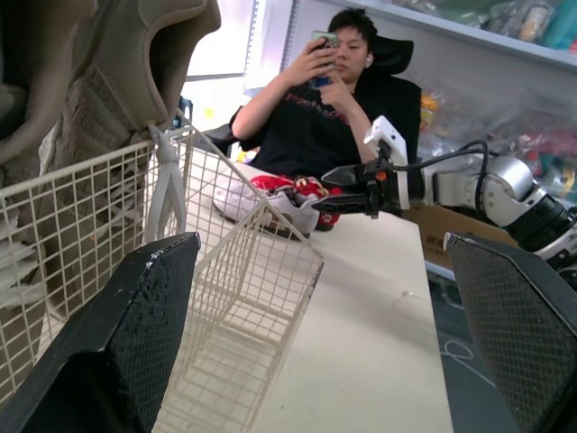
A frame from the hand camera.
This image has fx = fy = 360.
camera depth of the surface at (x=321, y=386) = 32.9 centimeters
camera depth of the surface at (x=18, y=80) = 15.6 centimeters
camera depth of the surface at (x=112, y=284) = 6.6 centimeters
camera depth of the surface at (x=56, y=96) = 15.5 centimeters
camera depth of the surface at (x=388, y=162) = 44.3 centimeters
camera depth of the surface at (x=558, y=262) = 38.1 centimeters
